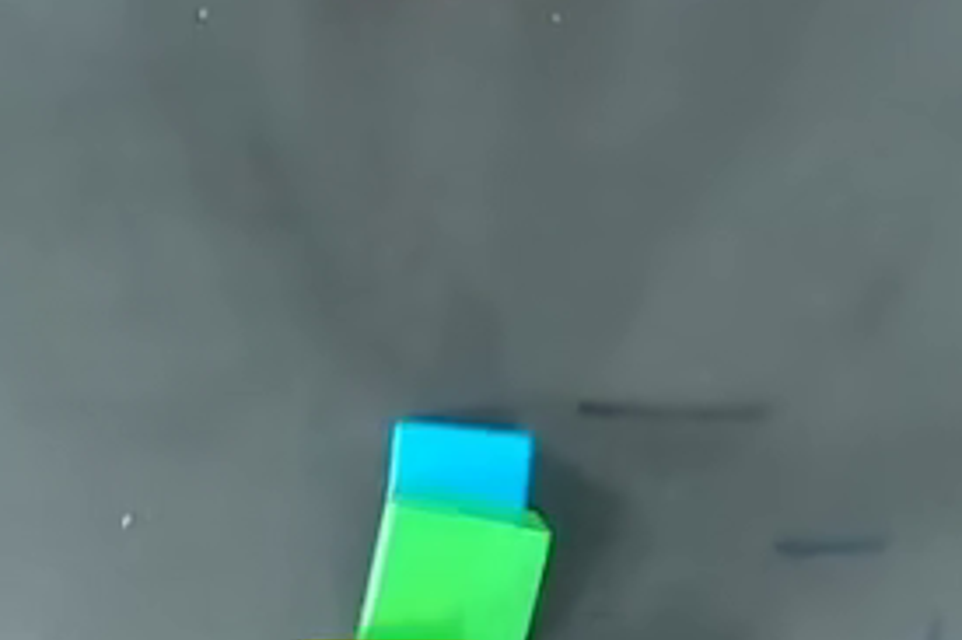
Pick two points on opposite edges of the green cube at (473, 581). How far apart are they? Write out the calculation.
Physical size ≈ 3.0 cm
Edges: (372, 561), (537, 594)
Size in pixels = √((537 − 372)² + (594 − 561)²) = 168 px
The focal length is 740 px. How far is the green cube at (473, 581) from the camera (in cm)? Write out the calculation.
Distance from the camera = focal length × physical size ÷ size in pixels = 740 × 3.0 ÷ 168 = 13.2 cm
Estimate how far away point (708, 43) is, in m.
0.181
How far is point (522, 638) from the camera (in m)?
0.126
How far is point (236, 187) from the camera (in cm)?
19.2
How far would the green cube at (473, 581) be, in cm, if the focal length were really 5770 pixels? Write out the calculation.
Distance from the camera = focal length × physical size ÷ size in pixels = 5770 × 3.0 ÷ 168 = 103.0 cm
